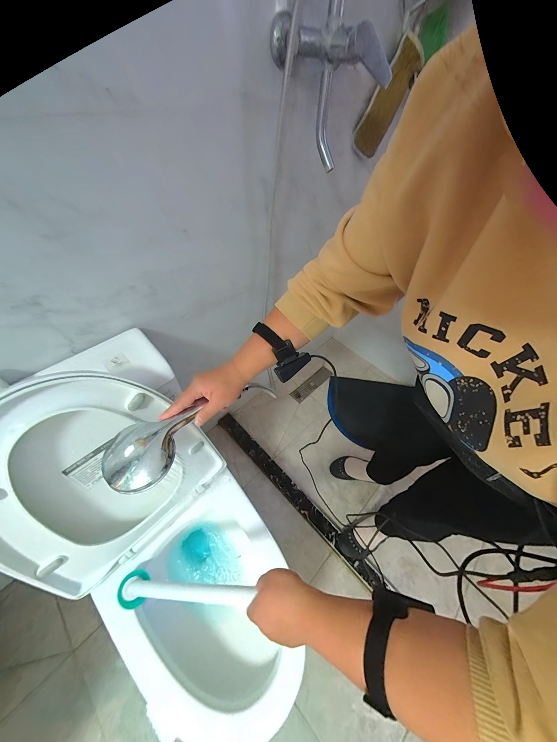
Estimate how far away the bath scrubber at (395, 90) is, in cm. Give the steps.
Opposite edges: (418, 38), (358, 155)
True size: about 36.9 cm
Size in the image = sqrt((418 - 358)^2 + (155 - 38)^2) = 131 px
Focal length: about 240 px
Depth = focal length * true size / size in the image = 240 * 36.9 / 131 = 67.6 cm
